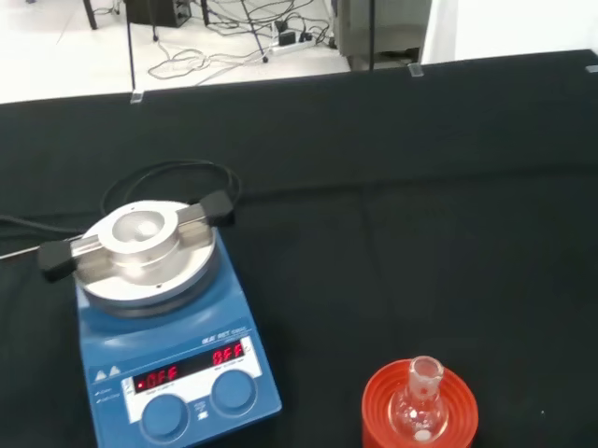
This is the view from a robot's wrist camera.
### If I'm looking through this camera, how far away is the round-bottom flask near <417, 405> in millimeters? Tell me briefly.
I'd say 465 mm.

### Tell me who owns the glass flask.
Can't tell from the photo

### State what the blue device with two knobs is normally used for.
Heating and stirring liquids

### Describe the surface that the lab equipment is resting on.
A table covered in black material

